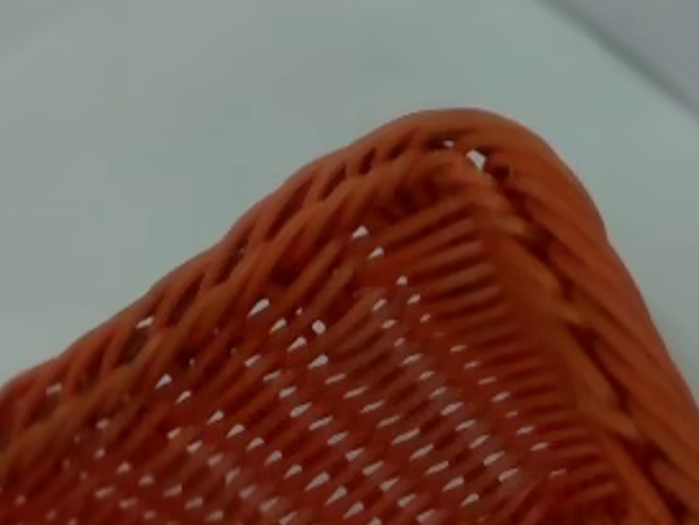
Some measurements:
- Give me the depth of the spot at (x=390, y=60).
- Approx. 499 mm
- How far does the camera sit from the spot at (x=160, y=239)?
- Approx. 471 mm
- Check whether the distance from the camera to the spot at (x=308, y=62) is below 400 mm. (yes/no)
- No
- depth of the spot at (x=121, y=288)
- Approx. 461 mm
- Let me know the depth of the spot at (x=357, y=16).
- Approx. 518 mm
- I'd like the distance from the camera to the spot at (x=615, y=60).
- Approx. 464 mm
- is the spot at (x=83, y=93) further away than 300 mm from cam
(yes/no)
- Yes
